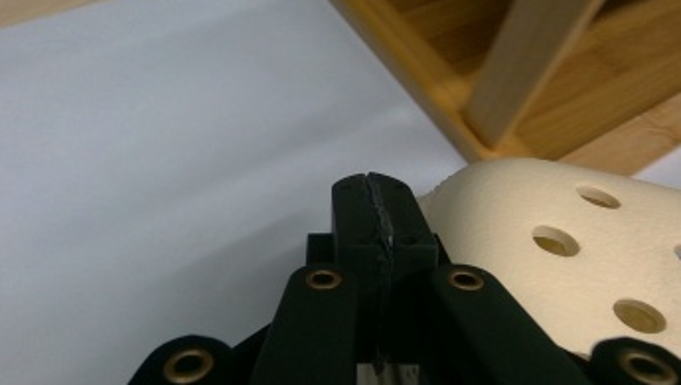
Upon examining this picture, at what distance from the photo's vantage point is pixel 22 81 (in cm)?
18.0

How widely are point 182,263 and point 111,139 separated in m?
0.06

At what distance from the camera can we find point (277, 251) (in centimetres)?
15.4

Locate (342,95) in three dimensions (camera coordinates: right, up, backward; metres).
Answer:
(0.001, 0.043, -0.189)

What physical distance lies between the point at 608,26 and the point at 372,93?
133 mm

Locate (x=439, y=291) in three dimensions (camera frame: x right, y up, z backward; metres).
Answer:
(0.016, -0.016, -0.071)

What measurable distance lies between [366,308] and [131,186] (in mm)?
120

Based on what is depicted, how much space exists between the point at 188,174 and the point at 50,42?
0.10 metres

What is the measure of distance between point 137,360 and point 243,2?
6.67 inches

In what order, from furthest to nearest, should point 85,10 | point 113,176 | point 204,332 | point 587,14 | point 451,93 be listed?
point 85,10 → point 451,93 → point 113,176 → point 204,332 → point 587,14

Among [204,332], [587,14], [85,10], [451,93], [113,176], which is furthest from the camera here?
[85,10]

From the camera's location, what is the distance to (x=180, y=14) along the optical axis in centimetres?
20.6

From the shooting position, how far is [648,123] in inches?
7.22

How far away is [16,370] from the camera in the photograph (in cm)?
13.0

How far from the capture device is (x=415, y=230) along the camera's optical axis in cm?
8.3

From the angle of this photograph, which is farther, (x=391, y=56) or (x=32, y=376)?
(x=391, y=56)

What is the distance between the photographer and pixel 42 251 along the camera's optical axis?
147mm

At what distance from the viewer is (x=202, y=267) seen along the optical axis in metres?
0.15

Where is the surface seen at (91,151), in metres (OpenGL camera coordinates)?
(-0.099, 0.016, -0.167)

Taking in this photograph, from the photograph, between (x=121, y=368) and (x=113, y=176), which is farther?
(x=113, y=176)

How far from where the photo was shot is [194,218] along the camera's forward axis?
157mm

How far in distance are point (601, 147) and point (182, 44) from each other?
188mm

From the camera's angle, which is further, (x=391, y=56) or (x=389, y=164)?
(x=391, y=56)
